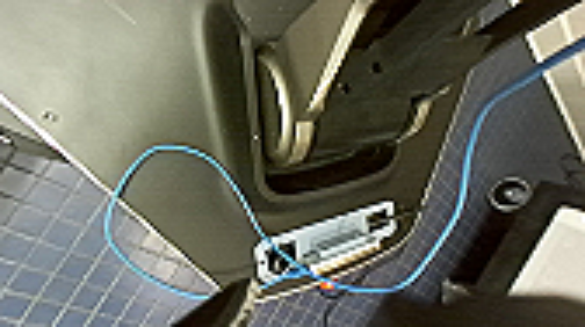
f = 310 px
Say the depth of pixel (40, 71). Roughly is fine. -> That's 26 cm.
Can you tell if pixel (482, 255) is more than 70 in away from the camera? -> No
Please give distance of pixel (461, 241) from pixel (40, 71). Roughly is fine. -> Roughly 128 cm in a straight line.
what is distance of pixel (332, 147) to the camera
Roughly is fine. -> Depth: 31 cm.
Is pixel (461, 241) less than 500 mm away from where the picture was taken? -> No
